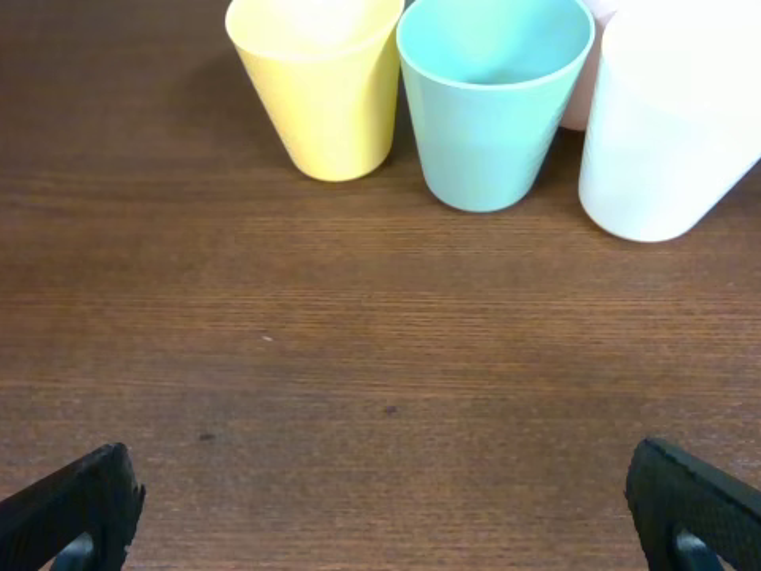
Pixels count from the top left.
**In a left-right flipped copy of this picture, which side would the teal cup seen at (493, 53) be on relative to the yellow cup seen at (343, 135), left or right?**
left

**Counting the yellow cup seen at (343, 135) and the teal cup seen at (493, 53), how many lie further left in the image than the teal cup seen at (493, 53): none or one?**
one

**Suppose a sheet of paper hides the photo's left half. Would most of the white cup seen at (715, 68) be hidden?**
no

